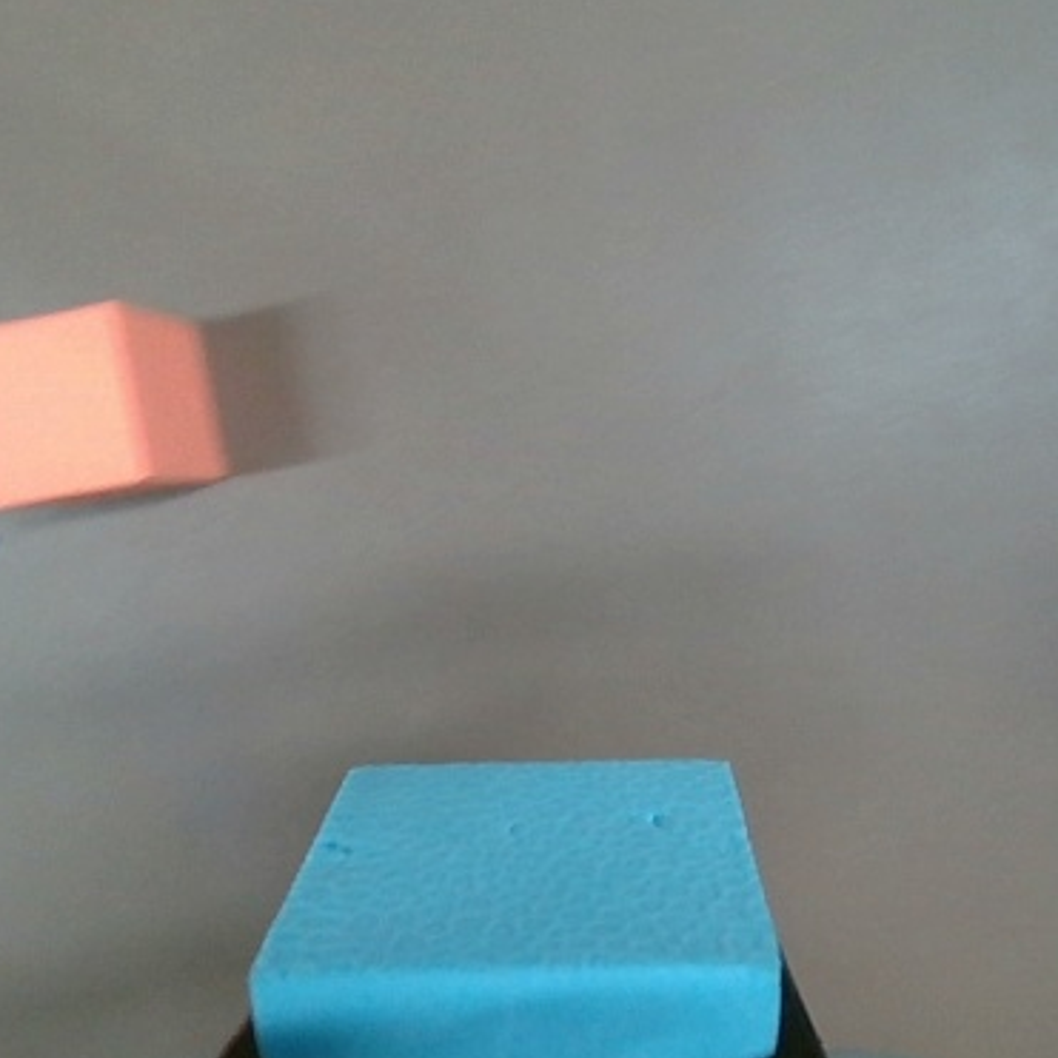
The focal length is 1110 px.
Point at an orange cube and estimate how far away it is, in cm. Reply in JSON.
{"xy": [81, 406], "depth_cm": 36.4}
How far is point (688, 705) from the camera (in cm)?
42.2
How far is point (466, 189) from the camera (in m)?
0.408
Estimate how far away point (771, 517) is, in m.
0.412
